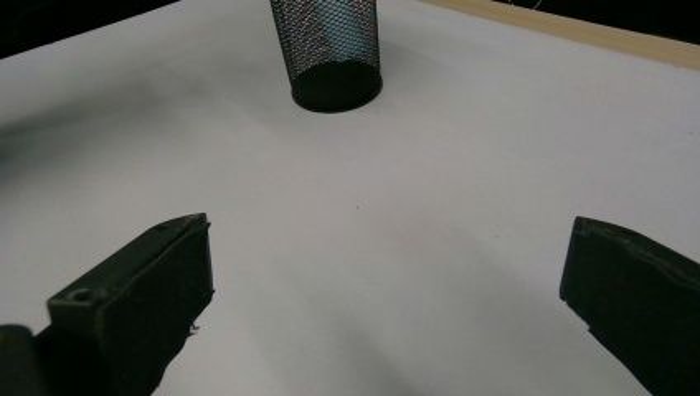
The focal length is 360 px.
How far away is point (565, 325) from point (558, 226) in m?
0.058

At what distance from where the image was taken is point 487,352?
0.525ft

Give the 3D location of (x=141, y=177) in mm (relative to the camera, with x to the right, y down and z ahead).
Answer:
(-162, -16, 277)

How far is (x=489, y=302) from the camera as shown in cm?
17.5

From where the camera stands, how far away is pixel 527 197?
0.215 meters

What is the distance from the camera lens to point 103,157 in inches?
11.87

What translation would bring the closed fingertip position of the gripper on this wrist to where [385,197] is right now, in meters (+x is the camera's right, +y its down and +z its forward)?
(0.014, -0.007, 0.118)

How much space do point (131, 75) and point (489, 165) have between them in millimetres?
396

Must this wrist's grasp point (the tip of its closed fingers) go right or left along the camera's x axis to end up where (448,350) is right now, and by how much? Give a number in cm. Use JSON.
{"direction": "right", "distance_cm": 3.6}

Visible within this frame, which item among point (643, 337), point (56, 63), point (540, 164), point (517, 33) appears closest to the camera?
point (643, 337)

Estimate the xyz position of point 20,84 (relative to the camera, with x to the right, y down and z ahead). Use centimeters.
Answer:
(-38.5, -13.2, 41.8)

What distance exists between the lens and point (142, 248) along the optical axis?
0.072 m

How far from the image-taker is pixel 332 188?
24.2 centimetres

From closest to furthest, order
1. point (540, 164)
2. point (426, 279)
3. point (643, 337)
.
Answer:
1. point (643, 337)
2. point (426, 279)
3. point (540, 164)

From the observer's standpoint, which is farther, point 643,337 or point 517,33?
point 517,33

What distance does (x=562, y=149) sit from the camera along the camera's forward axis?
23.9cm

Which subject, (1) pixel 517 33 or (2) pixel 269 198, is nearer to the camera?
(2) pixel 269 198

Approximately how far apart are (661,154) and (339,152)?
20.9 centimetres

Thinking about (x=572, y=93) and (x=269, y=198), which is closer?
(x=269, y=198)

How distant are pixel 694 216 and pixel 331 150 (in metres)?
0.218

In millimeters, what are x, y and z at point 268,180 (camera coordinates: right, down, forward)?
(-58, -12, 256)

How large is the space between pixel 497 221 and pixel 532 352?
7.3 cm

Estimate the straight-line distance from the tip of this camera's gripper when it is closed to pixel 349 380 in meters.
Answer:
0.089

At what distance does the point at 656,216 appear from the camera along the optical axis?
194 mm

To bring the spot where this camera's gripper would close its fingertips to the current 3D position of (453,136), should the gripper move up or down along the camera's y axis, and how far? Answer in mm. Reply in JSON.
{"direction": "up", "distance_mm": 52}

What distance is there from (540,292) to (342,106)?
20.1 centimetres

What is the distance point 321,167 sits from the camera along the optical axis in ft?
0.848
